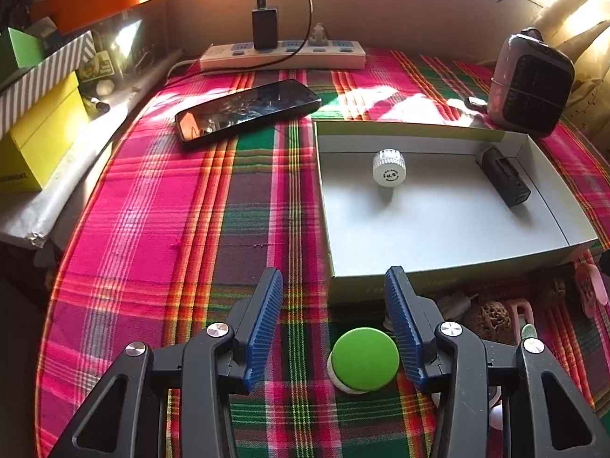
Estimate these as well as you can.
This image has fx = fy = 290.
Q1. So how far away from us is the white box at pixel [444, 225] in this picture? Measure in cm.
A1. About 21.7 cm from the camera.

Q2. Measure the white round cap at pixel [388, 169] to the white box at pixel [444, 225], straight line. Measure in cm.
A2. It's about 6.5 cm.

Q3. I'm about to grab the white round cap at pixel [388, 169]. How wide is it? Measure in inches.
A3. Best guess: 1.0 in.

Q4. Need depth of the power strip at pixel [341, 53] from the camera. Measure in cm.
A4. Roughly 39.2 cm.

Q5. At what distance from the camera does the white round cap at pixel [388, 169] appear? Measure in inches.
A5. 8.8 in from the camera.

